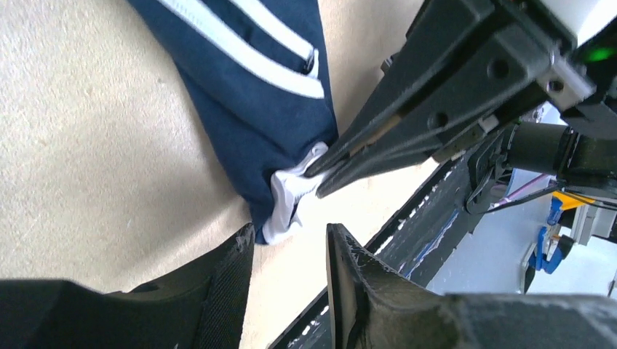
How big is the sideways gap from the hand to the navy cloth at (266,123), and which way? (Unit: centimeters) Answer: It comes to 1.5 cm left.
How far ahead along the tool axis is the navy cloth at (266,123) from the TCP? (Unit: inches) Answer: I'd say 1.7 in.
